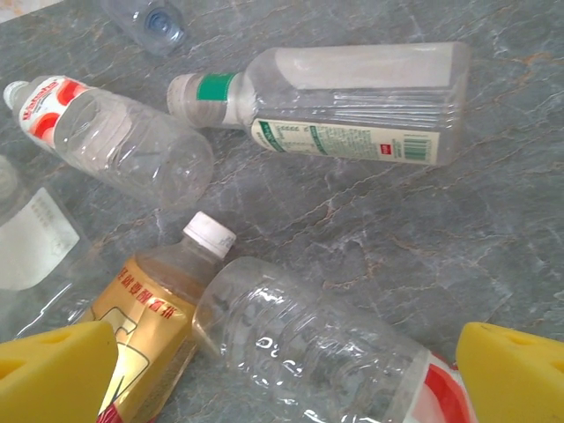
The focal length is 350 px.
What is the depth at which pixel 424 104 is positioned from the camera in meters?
0.178

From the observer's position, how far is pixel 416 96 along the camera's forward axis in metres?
0.180

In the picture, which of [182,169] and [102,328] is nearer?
[102,328]

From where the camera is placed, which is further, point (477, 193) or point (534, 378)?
point (477, 193)

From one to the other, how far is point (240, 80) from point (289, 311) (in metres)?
0.157

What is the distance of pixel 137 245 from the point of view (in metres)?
0.271

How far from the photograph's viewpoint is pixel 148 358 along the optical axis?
0.587 feet

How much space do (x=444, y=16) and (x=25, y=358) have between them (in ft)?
1.072

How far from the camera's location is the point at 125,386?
0.576 ft

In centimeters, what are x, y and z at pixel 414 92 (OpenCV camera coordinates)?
(6.8, -6.1, 18.0)

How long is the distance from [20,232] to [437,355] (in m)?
0.347

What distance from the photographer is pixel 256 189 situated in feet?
0.855

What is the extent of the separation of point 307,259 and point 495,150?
0.470 feet

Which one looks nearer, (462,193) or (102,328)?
(102,328)

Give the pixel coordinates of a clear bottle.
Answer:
(317, 352)

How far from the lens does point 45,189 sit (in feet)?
1.051

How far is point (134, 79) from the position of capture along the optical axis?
0.342m

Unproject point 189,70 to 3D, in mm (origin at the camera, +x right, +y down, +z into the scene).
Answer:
(-91, -132, 326)
